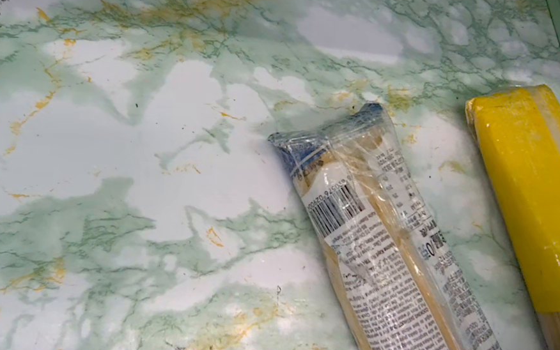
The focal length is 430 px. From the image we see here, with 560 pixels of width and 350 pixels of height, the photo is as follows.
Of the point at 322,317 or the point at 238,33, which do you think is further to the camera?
the point at 238,33

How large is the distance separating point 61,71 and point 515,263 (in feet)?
1.046

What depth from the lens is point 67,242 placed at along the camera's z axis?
0.685 feet

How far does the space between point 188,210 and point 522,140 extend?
0.231 meters

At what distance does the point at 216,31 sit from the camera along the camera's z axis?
0.279m

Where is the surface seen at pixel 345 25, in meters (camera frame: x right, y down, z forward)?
(0.045, -0.102, 0.324)

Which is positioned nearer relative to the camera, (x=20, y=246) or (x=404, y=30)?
(x=20, y=246)

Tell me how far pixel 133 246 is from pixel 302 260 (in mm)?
99

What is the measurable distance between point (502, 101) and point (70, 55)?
0.289 metres

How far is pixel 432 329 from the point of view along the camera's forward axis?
0.243m

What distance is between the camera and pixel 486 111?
32.0 centimetres

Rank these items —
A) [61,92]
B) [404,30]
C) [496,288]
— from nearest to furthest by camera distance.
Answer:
[61,92]
[496,288]
[404,30]

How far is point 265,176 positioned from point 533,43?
283 mm

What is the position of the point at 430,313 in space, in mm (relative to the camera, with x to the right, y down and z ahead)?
(78, 69, 244)

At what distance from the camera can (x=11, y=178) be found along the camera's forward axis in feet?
0.675

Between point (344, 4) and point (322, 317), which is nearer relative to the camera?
point (322, 317)

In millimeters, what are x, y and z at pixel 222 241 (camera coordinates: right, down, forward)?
(-34, 35, 242)

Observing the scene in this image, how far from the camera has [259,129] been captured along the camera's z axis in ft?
0.889

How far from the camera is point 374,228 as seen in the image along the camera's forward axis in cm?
24.8

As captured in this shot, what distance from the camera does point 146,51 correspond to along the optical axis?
0.255m

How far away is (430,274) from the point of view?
24.8 cm

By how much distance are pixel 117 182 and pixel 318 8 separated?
0.188 m

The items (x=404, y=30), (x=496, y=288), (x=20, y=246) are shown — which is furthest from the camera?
(x=404, y=30)
